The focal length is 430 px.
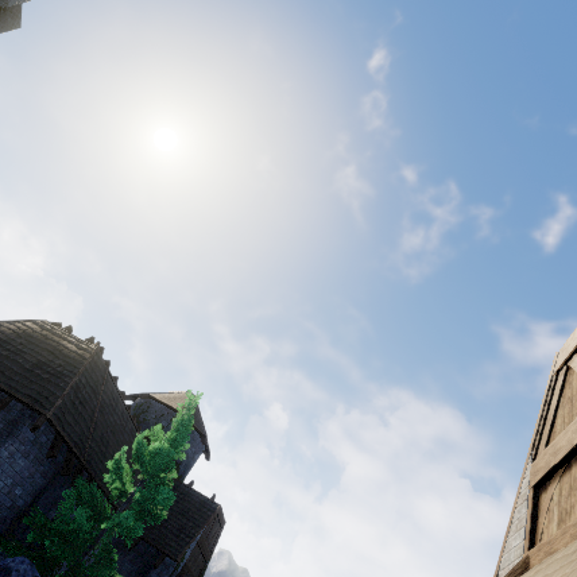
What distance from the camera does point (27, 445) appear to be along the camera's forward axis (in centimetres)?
1464

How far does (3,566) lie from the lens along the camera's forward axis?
41.1ft

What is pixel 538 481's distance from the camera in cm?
629

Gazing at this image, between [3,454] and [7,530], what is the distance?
320cm

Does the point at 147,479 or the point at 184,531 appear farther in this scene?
the point at 184,531

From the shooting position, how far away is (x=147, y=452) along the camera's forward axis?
16477 mm

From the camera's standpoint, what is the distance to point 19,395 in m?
14.5

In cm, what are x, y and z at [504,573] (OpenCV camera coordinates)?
(308, 392, 649)

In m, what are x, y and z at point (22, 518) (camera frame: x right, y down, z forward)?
(-8.50, 7.17, 15.65)

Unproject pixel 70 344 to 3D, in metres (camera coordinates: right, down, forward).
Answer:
(-8.42, 1.95, 17.88)

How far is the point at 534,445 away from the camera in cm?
690

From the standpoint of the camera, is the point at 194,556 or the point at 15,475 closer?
the point at 15,475

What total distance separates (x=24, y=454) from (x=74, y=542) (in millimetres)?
3056

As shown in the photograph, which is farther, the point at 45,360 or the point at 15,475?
the point at 45,360

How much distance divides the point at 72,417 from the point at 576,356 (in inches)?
600

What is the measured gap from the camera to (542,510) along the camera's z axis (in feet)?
19.9

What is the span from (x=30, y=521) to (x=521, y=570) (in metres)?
14.6

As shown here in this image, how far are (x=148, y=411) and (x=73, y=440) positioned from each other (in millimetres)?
12110

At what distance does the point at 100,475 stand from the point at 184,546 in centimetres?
733

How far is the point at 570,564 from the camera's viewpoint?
382 cm

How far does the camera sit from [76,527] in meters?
14.3

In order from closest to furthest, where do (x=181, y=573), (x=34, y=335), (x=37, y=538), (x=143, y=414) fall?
(x=37, y=538), (x=34, y=335), (x=181, y=573), (x=143, y=414)

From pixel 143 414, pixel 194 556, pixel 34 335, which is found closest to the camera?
pixel 34 335
